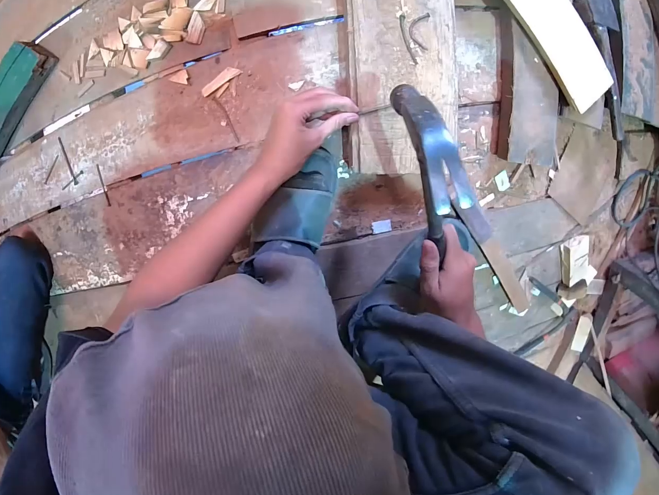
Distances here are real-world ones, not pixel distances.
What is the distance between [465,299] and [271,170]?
0.878 feet

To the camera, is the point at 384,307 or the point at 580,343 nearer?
the point at 384,307

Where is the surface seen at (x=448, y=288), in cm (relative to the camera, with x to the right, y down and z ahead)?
(13.3, 4.8, 34.5)

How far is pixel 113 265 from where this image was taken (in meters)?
0.522

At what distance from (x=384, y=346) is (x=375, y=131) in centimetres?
28.0

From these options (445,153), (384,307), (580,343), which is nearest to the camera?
(445,153)

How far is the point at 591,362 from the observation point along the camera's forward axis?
2.016ft

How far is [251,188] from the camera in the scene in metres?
0.339

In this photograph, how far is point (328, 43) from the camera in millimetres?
381

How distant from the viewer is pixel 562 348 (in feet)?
2.251

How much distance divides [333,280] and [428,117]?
0.374 metres

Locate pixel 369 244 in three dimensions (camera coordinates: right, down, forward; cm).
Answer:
(6.4, -0.4, 51.7)

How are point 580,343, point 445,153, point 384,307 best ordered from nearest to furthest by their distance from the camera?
point 445,153
point 384,307
point 580,343

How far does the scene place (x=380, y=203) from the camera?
48.9 cm

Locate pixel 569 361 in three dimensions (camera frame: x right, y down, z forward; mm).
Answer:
(663, 334, 678)

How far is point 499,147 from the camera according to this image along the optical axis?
43.9 cm

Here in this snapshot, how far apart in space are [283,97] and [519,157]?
0.356m

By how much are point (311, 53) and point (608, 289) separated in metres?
0.810

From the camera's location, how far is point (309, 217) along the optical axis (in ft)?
1.435

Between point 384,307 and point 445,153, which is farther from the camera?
point 384,307

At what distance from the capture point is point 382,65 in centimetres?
34.3

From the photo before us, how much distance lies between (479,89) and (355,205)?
10.63 inches
